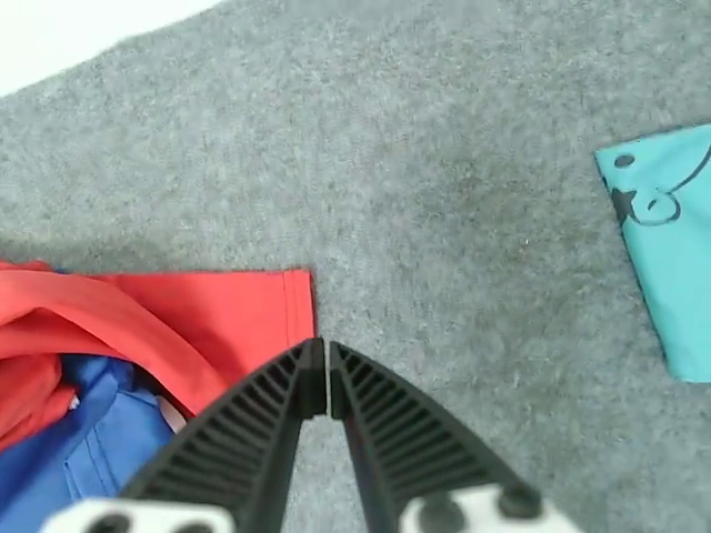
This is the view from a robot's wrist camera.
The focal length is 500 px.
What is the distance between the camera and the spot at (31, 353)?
Maybe 10.0 inches.
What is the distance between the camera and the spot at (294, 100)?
Maybe 14.7 inches.
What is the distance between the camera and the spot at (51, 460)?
Maybe 10.7 inches.
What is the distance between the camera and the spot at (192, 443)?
Maybe 3.6 inches.
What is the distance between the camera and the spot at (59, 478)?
Maybe 10.4 inches.
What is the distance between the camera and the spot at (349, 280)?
Maybe 13.2 inches.
